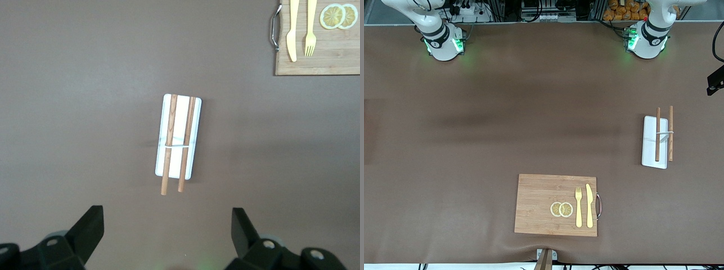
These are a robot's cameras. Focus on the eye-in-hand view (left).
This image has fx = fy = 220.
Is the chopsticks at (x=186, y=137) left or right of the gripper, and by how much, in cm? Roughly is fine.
2 to the right
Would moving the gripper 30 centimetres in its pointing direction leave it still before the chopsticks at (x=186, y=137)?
Yes.
